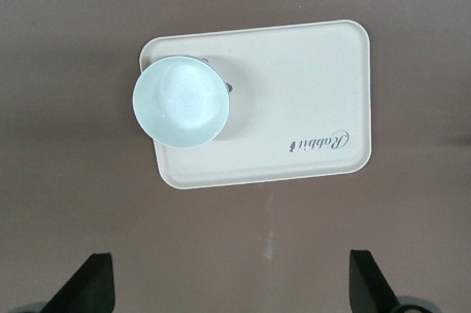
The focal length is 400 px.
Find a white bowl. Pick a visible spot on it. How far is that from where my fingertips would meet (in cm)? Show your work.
Where the fingertips would meet: pixel (233, 259), depth: about 16.4 cm
White bowl: pixel (180, 93), depth: about 53.4 cm
Forward = object depth - fingertip depth = 53.4 - 16.4 = 37.0 cm
Right of the fingertips: about -9.4 cm
Down from the fingertips: about -8.3 cm
Total distance = sqrt(forward^2 + right^2 + down^2) = sqrt(37.0^2 + (-9.4)^2 + (-8.3)^2) = 39.1 cm
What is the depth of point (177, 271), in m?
0.63
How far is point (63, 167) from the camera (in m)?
0.58
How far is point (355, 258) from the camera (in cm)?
14.2
